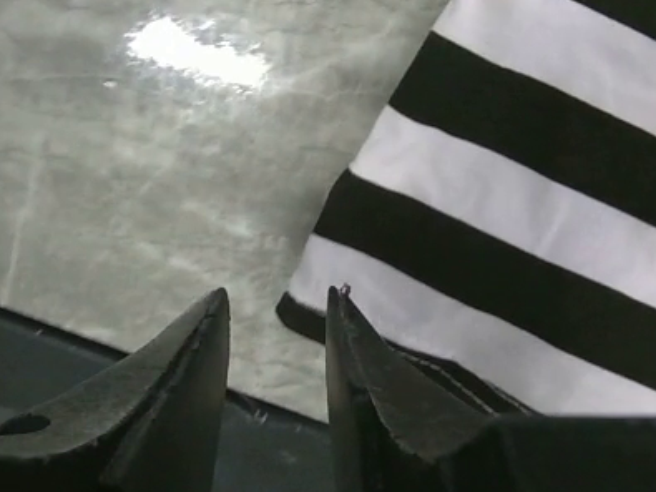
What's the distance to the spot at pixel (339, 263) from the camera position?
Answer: Approx. 182 millimetres
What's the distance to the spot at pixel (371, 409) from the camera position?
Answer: Approx. 84 millimetres
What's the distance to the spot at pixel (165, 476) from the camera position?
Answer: Approx. 89 millimetres
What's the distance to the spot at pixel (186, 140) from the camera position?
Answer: Approx. 172 millimetres
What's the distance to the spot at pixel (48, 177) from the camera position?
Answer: Approx. 181 millimetres
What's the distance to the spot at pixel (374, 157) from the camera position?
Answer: Approx. 168 millimetres
